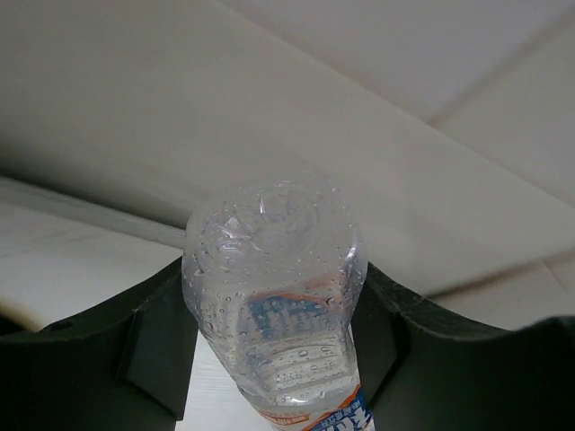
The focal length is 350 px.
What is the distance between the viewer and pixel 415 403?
0.073 metres

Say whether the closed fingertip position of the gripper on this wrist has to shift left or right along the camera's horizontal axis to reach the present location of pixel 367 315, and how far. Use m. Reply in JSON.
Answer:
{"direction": "right", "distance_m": 0.031}

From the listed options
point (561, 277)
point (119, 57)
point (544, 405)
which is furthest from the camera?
point (561, 277)

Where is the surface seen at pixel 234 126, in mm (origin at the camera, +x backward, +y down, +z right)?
(-482, -130, -77)

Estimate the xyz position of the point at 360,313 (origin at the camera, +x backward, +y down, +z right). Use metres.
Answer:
(-0.122, 0.032, 0.025)

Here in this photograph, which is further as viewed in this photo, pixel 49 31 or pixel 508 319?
pixel 508 319

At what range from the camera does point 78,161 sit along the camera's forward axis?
0.537 m

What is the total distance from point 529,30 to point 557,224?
19.87 inches

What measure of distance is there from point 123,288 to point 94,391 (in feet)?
1.808

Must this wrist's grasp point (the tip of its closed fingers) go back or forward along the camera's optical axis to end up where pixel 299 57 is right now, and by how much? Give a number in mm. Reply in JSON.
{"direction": "forward", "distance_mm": 249}

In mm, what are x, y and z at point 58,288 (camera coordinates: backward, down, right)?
(-504, 99, -335)

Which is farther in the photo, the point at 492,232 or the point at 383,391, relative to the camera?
the point at 492,232

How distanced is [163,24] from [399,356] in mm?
403

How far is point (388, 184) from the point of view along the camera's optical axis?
596 mm

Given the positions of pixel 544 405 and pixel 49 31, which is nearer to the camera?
pixel 544 405

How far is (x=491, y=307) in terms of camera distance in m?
0.968

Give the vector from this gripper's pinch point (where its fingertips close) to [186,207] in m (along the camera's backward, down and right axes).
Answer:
(-0.494, -0.039, -0.184)

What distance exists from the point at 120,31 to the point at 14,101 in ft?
0.629

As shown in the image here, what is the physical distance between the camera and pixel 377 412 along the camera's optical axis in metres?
0.102

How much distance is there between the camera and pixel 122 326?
0.075 meters

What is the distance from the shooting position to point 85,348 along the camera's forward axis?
61mm

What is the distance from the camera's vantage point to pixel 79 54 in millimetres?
393

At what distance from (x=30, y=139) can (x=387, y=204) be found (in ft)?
1.896

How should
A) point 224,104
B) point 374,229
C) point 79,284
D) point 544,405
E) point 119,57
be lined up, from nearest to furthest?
point 544,405 → point 119,57 → point 224,104 → point 79,284 → point 374,229

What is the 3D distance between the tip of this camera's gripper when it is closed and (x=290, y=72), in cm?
32.6

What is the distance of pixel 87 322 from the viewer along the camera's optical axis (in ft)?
0.250

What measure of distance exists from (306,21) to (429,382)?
15.09 inches
